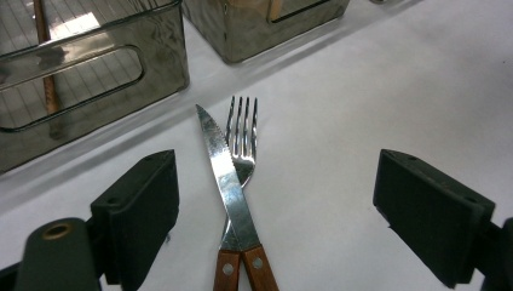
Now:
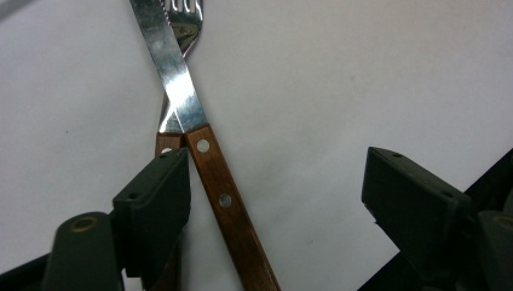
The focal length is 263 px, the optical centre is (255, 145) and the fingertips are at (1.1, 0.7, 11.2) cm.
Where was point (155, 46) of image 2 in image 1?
[222, 180]
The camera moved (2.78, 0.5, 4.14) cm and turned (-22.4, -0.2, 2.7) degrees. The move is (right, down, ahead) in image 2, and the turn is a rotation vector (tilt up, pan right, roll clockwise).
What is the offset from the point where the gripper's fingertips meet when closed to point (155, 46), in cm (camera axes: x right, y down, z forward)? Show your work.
In image 1: (222, 180)
Lens distortion: small
Corrected for the turn = (222, 180) rotated by (22.4, 0.2, -2.7) degrees = (221, 77)
Parallax in x = 221 − 155 = 66 px
Pixels from centre = 221 − 255 = -34 px
Depth = (focal length × move right − pixels from centre × move ahead) / parallax = (263 × 2.78 − (-34) × 4.14) / 66 = (731.14 − (-140.76)) / 66 = 871.9 / 66 = 13.2 cm
Right of the camera = (x − centre x) × depth / focal length = (155 − 255) × 13.2 / 263 = -5.0 cm
Down from the camera = (y − centre y) × depth / focal length = (46 − 145) × 13.2 / 263 = -5.0 cm
From the fingertips = (right, down, depth) − fingertips = (-5.0, -5.0, 13.2) − (1.1, 0.7, 11.2) = (-6.1, -5.7, 2.0) cm
If I closed now, would that point be between the fingertips? no
